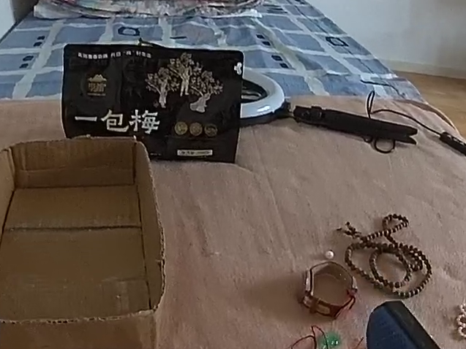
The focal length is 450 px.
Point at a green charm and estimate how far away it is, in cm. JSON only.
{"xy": [326, 344], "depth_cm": 36.6}
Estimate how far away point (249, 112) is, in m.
0.681
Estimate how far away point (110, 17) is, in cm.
125.0
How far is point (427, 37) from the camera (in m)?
1.853
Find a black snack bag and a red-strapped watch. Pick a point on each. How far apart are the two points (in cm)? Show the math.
Black snack bag: at (153, 113), depth ≈ 58.7 cm
Red-strapped watch: at (326, 289), depth ≈ 42.0 cm
Gap across the image ≈ 26.3 cm
Depth gap = 58.7 - 42.0 = 16.7 cm
Total distance = sqrt(gap across the image^2 + depth gap^2) = sqrt(26.3^2 + 16.7^2) = 31.2 cm
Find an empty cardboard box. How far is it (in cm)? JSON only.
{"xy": [68, 250], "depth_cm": 45.2}
